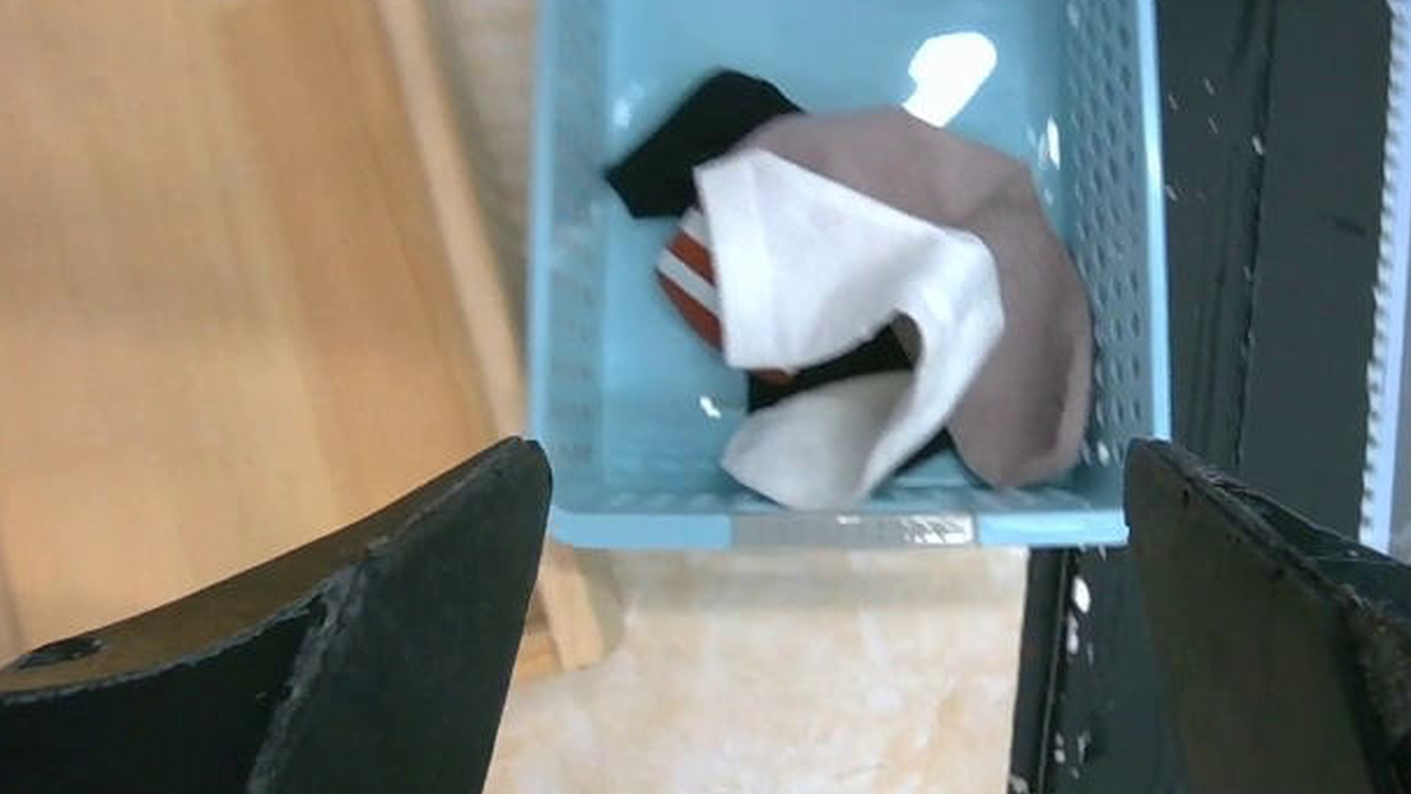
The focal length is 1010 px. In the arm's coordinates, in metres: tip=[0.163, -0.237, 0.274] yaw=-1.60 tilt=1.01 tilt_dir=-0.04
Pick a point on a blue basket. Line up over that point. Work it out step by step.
Blue basket: pixel (576, 245)
Going straight down, the gripper lands at: (827, 477)
Error right in the picture ≈ -0.091 m
Error up in the picture ≈ 0.082 m
Picture right, in the arm's axes = (cos(yaw), sin(yaw)) = (cos(-1.60), sin(-1.60)) = (-0.029, -1.000)
Picture up, in the arm's axes = (-sin(yaw), cos(yaw)) = (1.000, -0.029)
Move = error right * picture right + error up * picture up = -0.091 * (-0.029, -1.000) + 0.082 * (1.000, -0.029) = (0.085, 0.089) m
New position = tip + move = (0.163, -0.237) + (0.085, 0.089) = (0.248, -0.148) m
Distance to move = sqrt(0.085^2 + 0.089^2) = 0.123 m
Lined up to begin with (within 0.02 m)? 0.123 >= 0.02, so no
